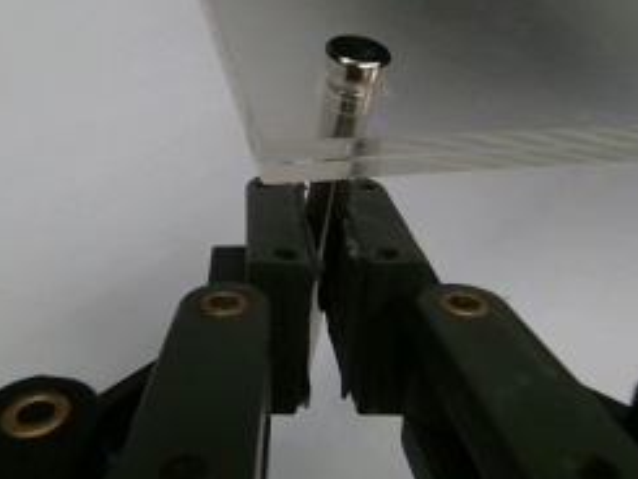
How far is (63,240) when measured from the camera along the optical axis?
14.3 cm

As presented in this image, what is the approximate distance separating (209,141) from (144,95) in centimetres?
2.8

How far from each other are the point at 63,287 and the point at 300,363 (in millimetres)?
83

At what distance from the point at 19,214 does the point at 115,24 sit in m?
0.08

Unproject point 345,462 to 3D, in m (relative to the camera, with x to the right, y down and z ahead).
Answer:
(0.006, 0.051, 0.132)

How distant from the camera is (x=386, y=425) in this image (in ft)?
0.45

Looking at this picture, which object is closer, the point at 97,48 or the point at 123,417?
the point at 123,417

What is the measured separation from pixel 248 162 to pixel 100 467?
0.12 m

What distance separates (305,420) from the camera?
0.440ft

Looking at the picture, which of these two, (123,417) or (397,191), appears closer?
(123,417)

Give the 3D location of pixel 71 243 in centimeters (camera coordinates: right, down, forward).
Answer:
(-6.5, 0.1, 14.3)

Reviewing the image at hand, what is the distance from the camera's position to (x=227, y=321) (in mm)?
69

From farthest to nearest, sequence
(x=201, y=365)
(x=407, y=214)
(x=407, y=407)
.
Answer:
1. (x=407, y=214)
2. (x=407, y=407)
3. (x=201, y=365)

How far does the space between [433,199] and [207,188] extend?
7.1 cm

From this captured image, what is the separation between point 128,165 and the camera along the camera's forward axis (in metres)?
0.16

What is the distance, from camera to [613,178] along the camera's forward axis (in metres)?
0.20

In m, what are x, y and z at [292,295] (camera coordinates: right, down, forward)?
(-0.004, 0.008, 0.079)

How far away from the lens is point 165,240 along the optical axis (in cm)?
15.0

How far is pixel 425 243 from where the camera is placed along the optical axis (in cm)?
17.0

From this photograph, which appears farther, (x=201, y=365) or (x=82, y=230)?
(x=82, y=230)

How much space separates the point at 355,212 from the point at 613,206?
139mm

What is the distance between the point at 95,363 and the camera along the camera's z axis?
12.9 centimetres

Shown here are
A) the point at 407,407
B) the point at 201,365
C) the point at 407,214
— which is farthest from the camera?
the point at 407,214
